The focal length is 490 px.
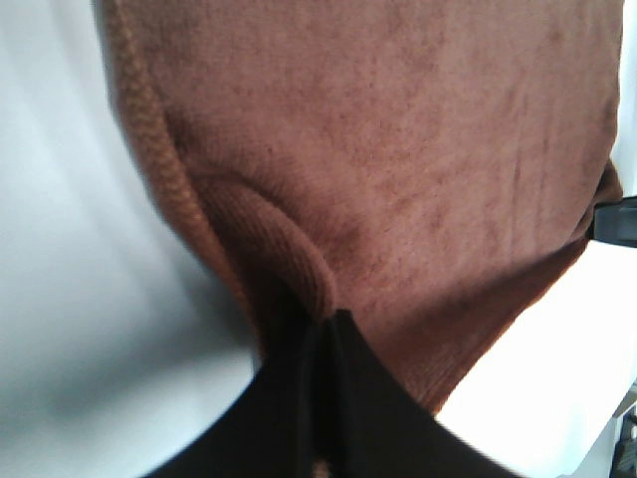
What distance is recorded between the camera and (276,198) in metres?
0.12

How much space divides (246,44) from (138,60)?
1.07 inches

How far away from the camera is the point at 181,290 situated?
11.1 cm

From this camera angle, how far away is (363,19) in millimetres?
138

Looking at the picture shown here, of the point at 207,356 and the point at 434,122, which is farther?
the point at 434,122

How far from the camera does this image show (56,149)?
8.9cm

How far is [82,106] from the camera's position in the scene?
91 millimetres

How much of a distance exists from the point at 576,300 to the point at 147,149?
30.6 cm

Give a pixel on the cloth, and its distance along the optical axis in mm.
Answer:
(398, 179), 160 mm

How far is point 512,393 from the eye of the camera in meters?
0.26

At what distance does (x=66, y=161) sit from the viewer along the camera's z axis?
9.0cm

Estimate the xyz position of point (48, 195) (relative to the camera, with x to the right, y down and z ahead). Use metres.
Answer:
(-0.048, -0.004, 0.089)

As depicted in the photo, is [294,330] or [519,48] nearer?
[294,330]

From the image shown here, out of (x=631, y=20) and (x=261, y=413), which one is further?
(x=631, y=20)

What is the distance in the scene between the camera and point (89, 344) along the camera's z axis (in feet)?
0.32

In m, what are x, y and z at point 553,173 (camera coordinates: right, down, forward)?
(0.123, -0.022, 0.256)

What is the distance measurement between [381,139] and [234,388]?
0.08m
